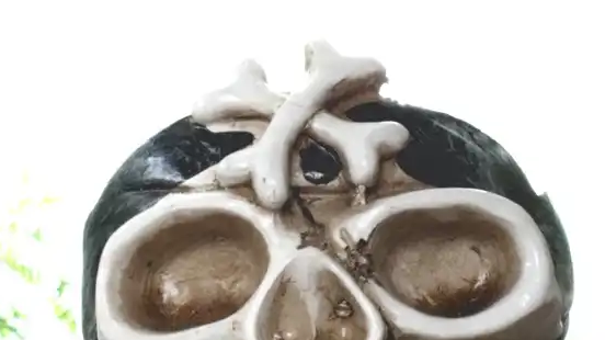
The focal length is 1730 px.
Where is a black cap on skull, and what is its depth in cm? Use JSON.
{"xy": [321, 167], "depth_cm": 35.3}
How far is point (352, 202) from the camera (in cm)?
34.5
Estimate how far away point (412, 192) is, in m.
0.34
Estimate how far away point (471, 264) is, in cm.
34.9
